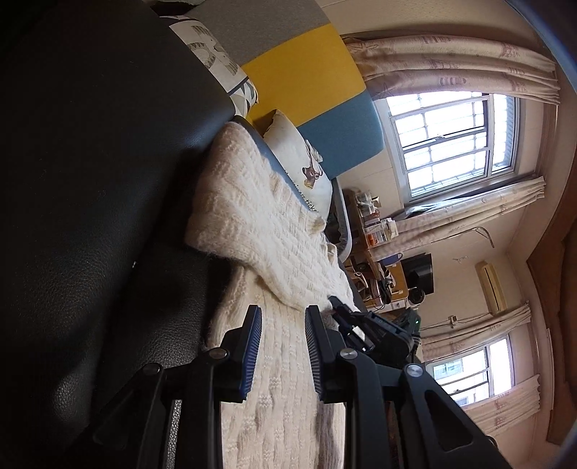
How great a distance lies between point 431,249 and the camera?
2.110 metres

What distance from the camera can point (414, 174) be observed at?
1.493m

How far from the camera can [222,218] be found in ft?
0.491

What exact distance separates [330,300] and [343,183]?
1.335 meters

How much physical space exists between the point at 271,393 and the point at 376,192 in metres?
1.674

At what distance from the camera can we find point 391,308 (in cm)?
227.5

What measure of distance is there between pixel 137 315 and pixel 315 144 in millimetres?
1039

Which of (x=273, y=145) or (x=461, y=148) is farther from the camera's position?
(x=461, y=148)

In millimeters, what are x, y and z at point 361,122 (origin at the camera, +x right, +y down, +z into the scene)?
(382, -631, 904)

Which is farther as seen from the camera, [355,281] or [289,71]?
[355,281]

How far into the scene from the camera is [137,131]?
0.135 metres

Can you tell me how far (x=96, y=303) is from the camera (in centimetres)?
8.7

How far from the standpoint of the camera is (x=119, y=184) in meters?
0.117

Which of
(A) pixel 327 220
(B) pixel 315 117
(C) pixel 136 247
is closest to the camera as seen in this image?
(C) pixel 136 247

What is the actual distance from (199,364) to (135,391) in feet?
0.094

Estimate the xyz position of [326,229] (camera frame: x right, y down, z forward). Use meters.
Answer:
(0.213, -0.109, 1.071)

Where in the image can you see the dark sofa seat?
[90,217]

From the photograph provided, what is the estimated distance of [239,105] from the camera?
555 millimetres
